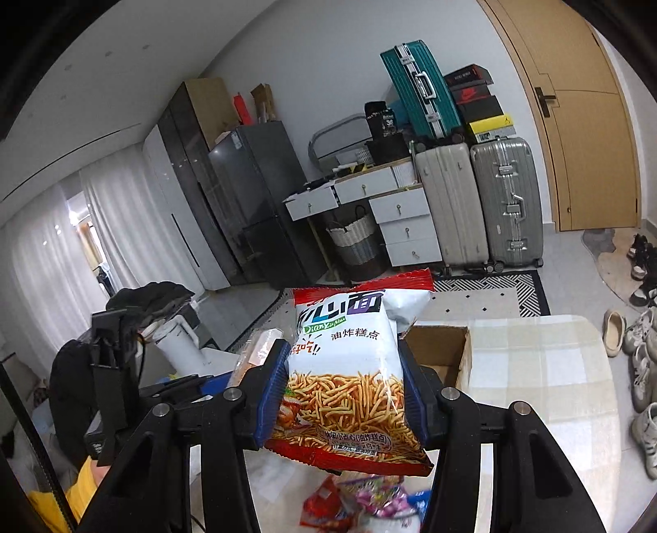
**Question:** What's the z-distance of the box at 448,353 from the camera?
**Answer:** 0.44 m

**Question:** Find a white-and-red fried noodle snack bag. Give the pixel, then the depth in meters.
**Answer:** 345,361, 0.10 m

